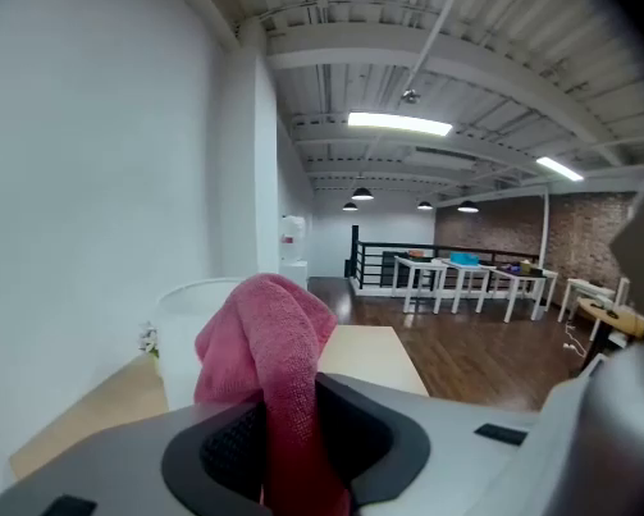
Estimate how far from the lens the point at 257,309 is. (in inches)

Roughly 3.7 inches.

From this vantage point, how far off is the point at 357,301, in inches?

Roughly 136.9 inches from the viewpoint.

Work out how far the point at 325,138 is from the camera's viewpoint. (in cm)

Roughly 325.6 centimeters.

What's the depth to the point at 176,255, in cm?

I'd say 75.2 centimeters.

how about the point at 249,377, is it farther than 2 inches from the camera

yep

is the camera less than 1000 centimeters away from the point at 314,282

yep

